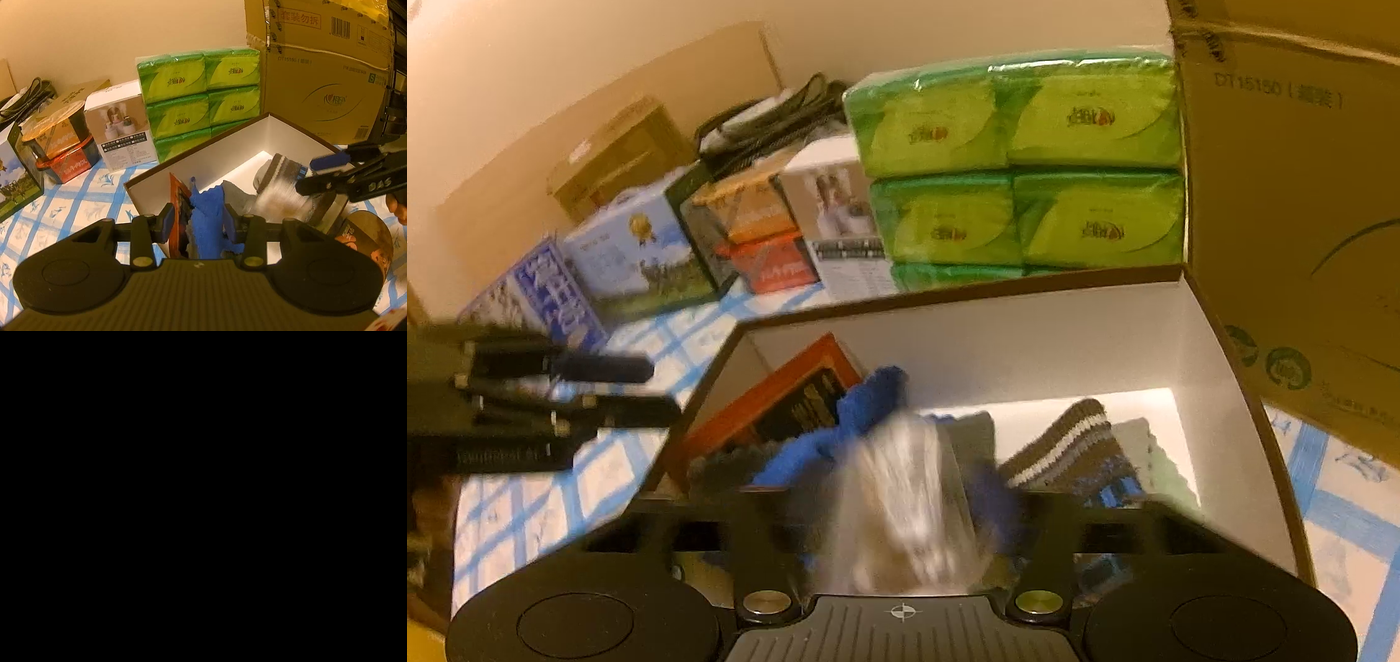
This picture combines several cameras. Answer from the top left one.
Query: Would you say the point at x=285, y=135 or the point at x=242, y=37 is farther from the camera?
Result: Probably the point at x=242, y=37.
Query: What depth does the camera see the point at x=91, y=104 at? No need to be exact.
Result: It's 35 cm away.
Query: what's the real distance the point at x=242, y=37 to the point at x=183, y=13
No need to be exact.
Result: ~31 cm
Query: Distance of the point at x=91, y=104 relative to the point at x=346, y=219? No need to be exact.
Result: Around 53 cm, point to point.
